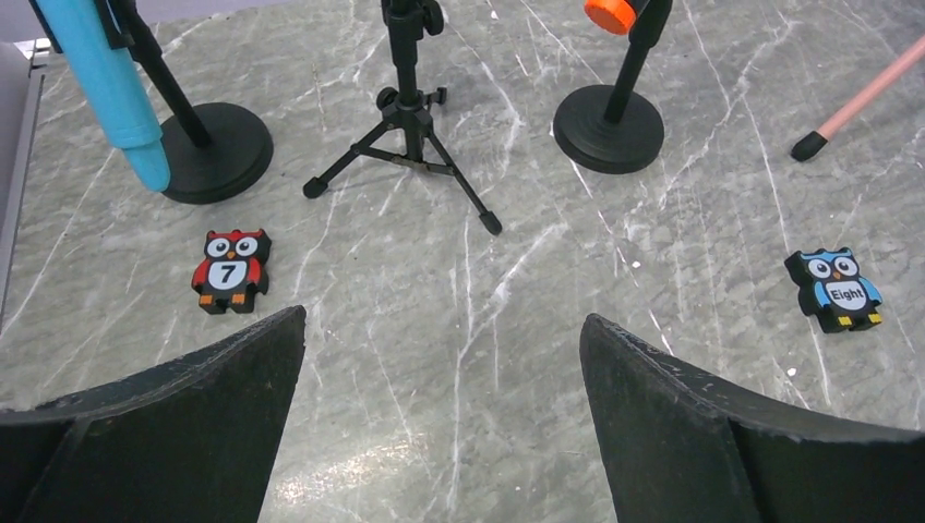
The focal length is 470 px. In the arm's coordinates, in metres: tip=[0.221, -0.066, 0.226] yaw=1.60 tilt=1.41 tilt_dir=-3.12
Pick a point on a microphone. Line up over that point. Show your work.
Microphone: at (614, 24)
Spot straight below the gripper: (444, 440)
Offset right in the image ≈ 0.100 m
Offset up in the image ≈ 0.215 m
Image right, in the arm's axes = (cos(yaw), sin(yaw)) = (cos(1.60), sin(1.60)) = (-0.029, 1.000)
Image up, in the arm's axes = (-sin(yaw), cos(yaw)) = (-1.000, -0.029)
Move = offset right × image right + offset up × image up = 0.100 × (-0.029, 1.000) + 0.215 × (-1.000, -0.029) = (-0.218, 0.094) m
New position = tip + move = (0.221, -0.066) + (-0.218, 0.094) = (0.003, 0.028) m
Distance to move = √((-0.218)² + 0.094²) = 0.237 m
Lined up before moving (within 0.02 m)? 0.237 ≥ 0.02, so no
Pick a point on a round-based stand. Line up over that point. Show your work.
Round-based stand: at (611, 147)
Spot straight below the gripper: (444, 440)
Offset right in the image ≈ 0.153 m
Offset up in the image ≈ 0.266 m
Image right, in the arm's axes = (cos(yaw), sin(yaw)) = (cos(1.60), sin(1.60)) = (-0.029, 1.000)
Image up, in the arm's axes = (-sin(yaw), cos(yaw)) = (-1.000, -0.029)
Move = offset right × image right + offset up × image up = 0.153 × (-0.029, 1.000) + 0.266 × (-1.000, -0.029) = (-0.270, 0.145) m
New position = tip + move = (0.221, -0.066) + (-0.270, 0.145) = (-0.049, 0.079) m
Distance to move = √((-0.270)² + 0.145²) = 0.306 m
Lined up before moving (within 0.02 m)? 0.306 ≥ 0.02, so no
